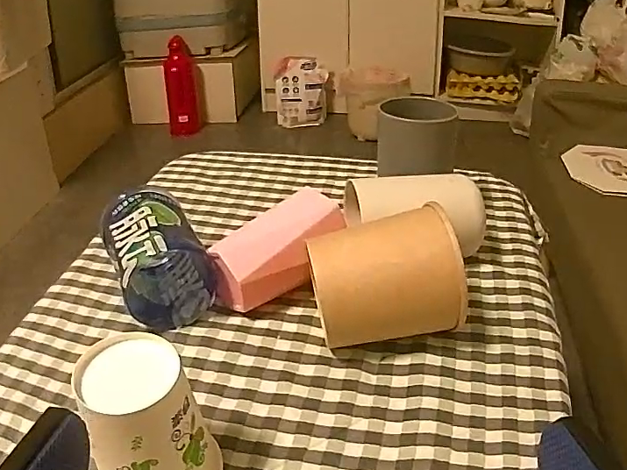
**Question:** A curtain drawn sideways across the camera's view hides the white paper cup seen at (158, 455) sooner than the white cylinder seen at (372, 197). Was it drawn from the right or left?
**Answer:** Left

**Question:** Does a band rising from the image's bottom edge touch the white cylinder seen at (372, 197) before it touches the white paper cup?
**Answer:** No

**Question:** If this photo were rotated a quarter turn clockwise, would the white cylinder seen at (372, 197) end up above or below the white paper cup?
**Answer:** Below

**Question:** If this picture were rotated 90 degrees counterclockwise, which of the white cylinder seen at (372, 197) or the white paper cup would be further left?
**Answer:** The white cylinder

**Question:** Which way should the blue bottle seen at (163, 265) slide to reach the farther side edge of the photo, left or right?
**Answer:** Right

